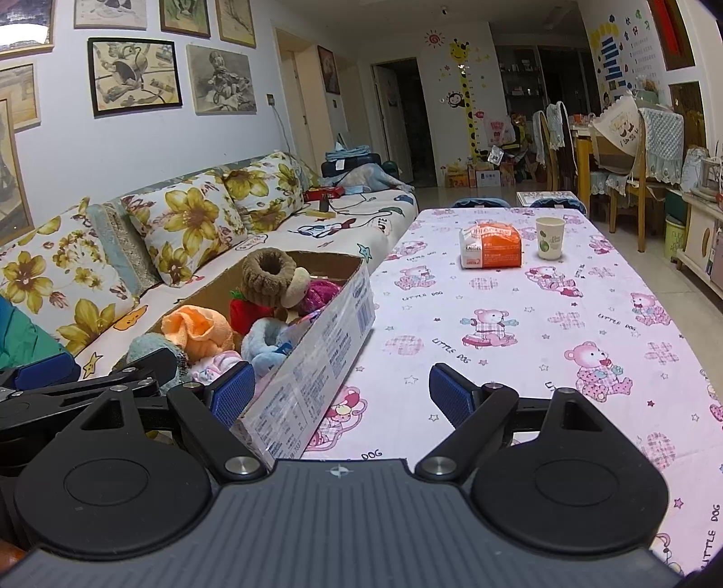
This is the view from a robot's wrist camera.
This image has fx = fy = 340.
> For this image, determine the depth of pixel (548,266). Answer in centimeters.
Estimated at 47.4 centimeters.
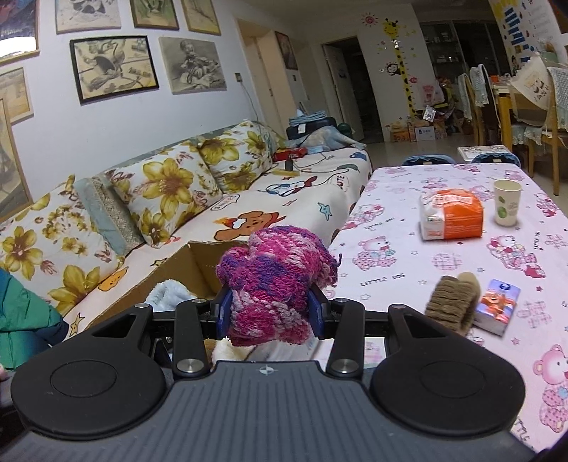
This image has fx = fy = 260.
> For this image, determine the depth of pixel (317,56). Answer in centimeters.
Estimated at 309.3 centimeters.
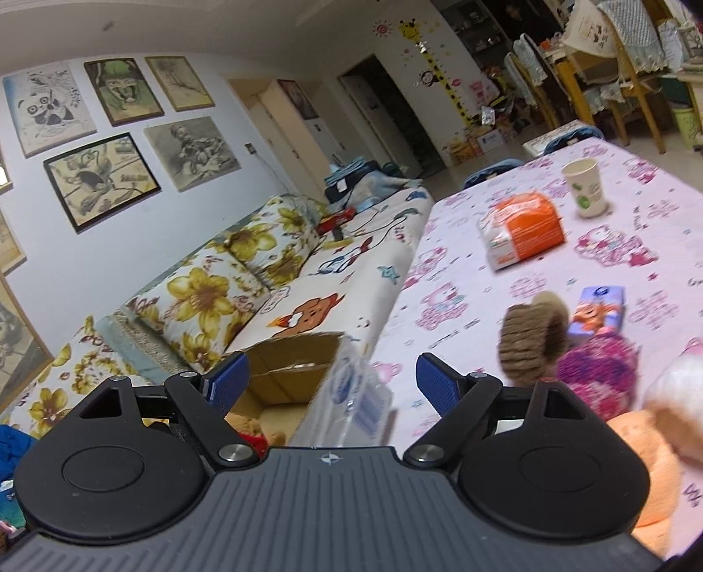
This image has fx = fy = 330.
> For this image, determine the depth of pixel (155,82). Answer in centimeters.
Estimated at 135.3 centimeters.
